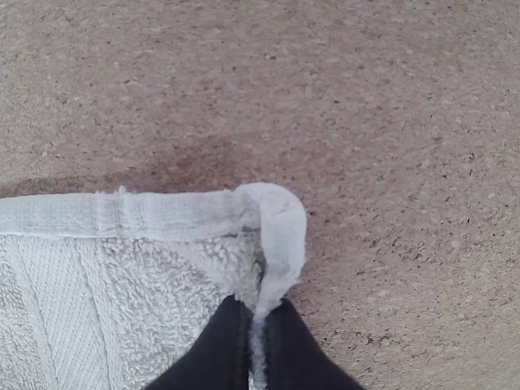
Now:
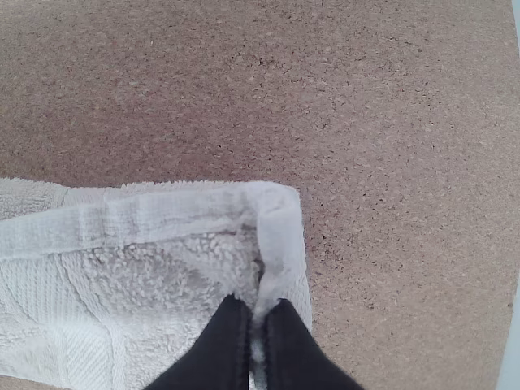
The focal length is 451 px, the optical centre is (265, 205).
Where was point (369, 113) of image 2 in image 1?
[500, 366]
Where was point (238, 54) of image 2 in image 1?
[334, 335]
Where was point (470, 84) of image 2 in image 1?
out of view
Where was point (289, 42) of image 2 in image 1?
[414, 303]
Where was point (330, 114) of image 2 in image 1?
[455, 382]
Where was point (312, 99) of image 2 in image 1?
[436, 372]
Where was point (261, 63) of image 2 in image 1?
[370, 343]
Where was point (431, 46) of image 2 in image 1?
out of view
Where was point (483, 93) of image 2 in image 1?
out of view
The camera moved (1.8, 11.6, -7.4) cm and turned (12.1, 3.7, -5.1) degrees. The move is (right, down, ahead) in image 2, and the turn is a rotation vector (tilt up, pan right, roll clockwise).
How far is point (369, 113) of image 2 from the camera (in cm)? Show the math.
Same point in image 1: (500, 366)
Lens distortion: too large to triangulate
Depth by eye ~ 17.6 cm
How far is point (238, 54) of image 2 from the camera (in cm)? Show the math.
Same point in image 1: (334, 335)
Lens distortion: too large to triangulate
Depth by eye ~ 17.2 cm
